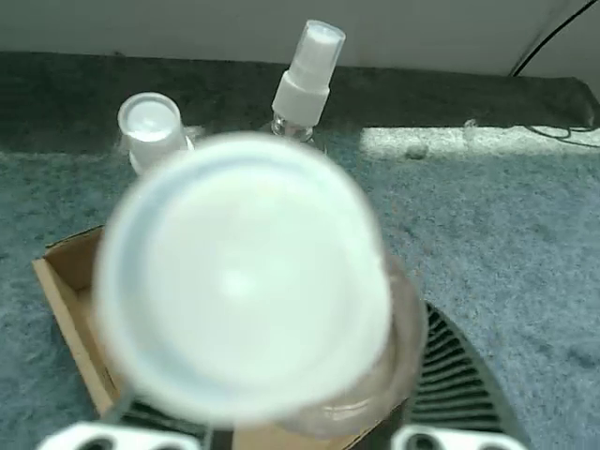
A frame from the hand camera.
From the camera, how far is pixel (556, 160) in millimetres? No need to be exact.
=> Approximately 390 millimeters.
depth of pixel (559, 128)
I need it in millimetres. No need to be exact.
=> Approximately 421 millimeters.
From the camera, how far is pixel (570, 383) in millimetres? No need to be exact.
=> Approximately 257 millimeters.
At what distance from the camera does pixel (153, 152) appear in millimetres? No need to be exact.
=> Approximately 135 millimeters.
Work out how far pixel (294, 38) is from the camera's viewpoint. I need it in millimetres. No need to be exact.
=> Approximately 396 millimeters.
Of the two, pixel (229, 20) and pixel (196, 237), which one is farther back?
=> Pixel (229, 20).
